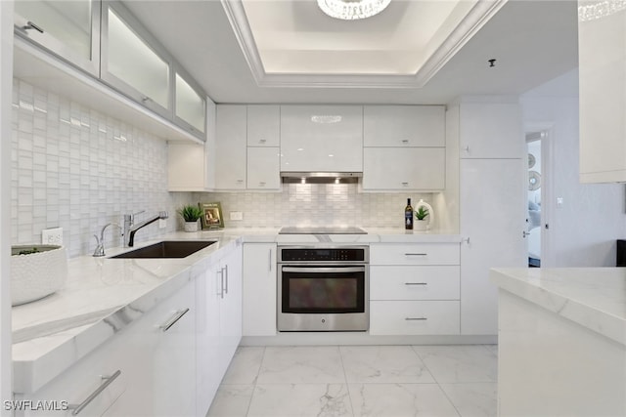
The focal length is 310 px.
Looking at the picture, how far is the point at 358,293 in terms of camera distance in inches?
102

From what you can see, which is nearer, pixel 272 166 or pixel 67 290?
pixel 67 290

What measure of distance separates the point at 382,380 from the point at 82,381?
1.89m

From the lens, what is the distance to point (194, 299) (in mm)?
1404

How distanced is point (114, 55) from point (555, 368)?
2039mm

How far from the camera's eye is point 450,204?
9.17 feet

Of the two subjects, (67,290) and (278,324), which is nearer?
(67,290)

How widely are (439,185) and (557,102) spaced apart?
1.77m

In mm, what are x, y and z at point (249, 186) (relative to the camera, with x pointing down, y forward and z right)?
(-210, 2902, -588)

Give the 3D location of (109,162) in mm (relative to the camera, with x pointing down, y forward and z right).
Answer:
(-269, 1822, -1194)

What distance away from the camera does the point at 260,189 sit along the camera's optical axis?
9.53ft

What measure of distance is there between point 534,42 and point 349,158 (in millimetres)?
1523

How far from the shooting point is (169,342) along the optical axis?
1.13 m

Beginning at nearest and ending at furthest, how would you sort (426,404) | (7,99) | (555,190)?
(7,99), (426,404), (555,190)

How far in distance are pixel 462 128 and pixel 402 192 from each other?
80 centimetres

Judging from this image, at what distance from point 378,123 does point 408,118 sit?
0.94ft

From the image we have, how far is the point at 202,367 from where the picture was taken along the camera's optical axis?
60.4 inches

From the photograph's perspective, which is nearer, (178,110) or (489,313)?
(178,110)

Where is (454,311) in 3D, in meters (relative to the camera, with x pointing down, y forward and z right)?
(0.87, 2.62, 1.19)

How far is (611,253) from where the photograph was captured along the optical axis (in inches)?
135

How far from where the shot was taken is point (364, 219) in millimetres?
3236

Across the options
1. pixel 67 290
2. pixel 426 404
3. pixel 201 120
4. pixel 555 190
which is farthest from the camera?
pixel 555 190

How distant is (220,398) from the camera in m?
1.90
